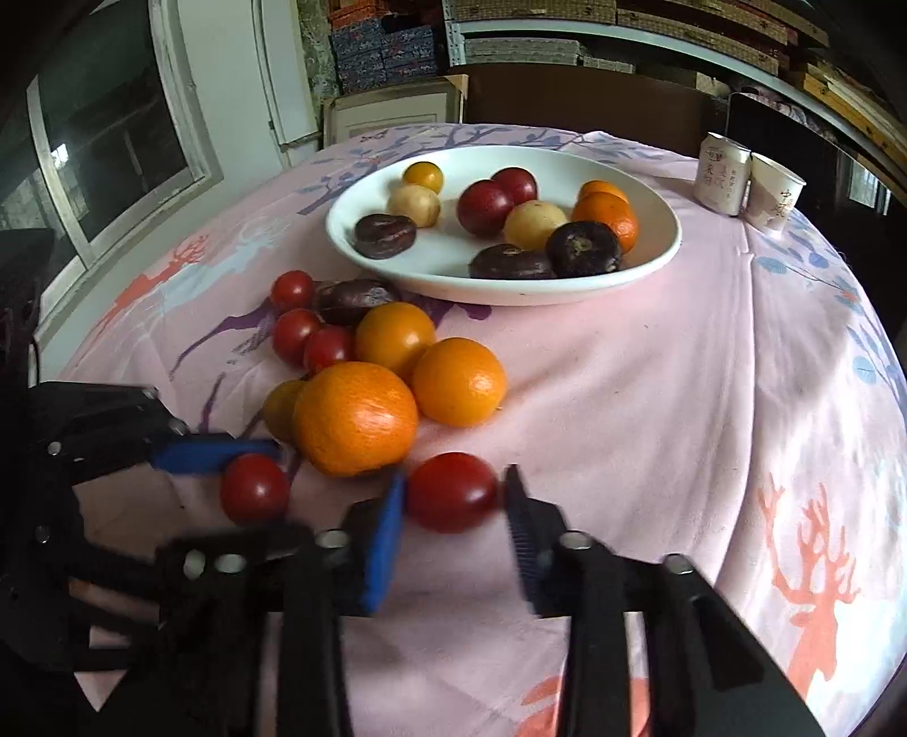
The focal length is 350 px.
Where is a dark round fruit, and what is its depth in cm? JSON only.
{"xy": [581, 249], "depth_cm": 16.6}
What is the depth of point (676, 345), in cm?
16.4
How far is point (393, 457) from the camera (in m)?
0.120
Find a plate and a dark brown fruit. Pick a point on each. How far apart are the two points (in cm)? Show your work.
Plate: at (571, 172), depth ≈ 27.8 cm
Dark brown fruit: at (496, 262), depth ≈ 16.6 cm
Offset across the image ≈ 17.0 cm
Depth offset = 27.8 - 16.6 = 11.2 cm
Total distance = √(offset across the image² + depth offset²) = √(17.0² + 11.2²) = 20.4 cm
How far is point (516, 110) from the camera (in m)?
0.886
